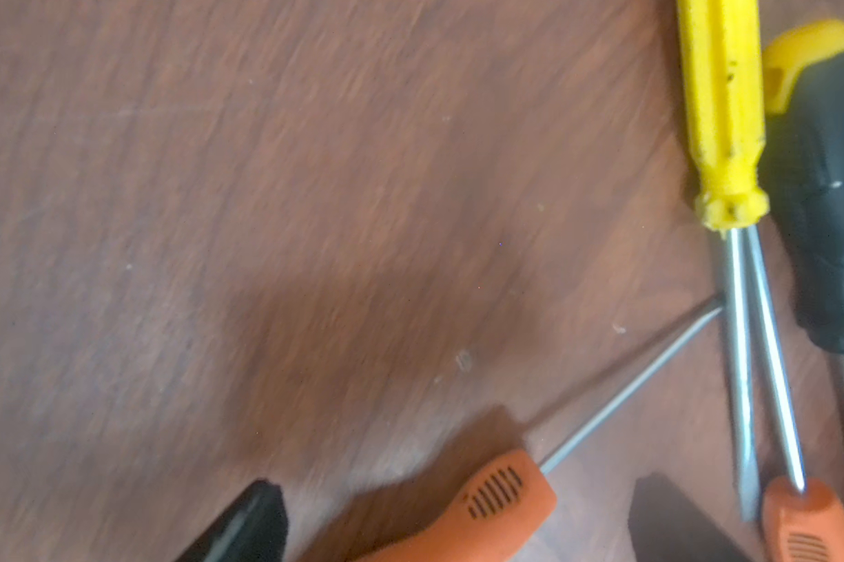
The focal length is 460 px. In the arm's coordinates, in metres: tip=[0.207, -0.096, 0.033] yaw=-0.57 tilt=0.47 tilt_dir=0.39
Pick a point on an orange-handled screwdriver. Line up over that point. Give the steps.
Orange-handled screwdriver: pixel (457, 540)
Where the gripper would land: (436, 428)
Offset right in the picture ≈ 0.002 m
Offset up in the picture ≈ -0.019 m
Picture right, in the arm's axes = (cos(yaw), sin(yaw)) = (cos(-0.57), sin(-0.57)) = (0.842, -0.540)
Picture up, in the arm's axes = (-sin(yaw), cos(yaw)) = (0.540, 0.842)
Move = offset right × picture right + offset up × picture up = 0.002 × (0.842, -0.540) + (-0.019) × (0.540, 0.842) = (-0.009, -0.017) m
New position = tip + move = (0.207, -0.096) + (-0.009, -0.017) = (0.198, -0.113) m
Distance to move = √((-0.009)² + (-0.017)²) = 0.019 m
Lined up to begin with (within 0.02 m)? 0.019 < 0.02, so yes
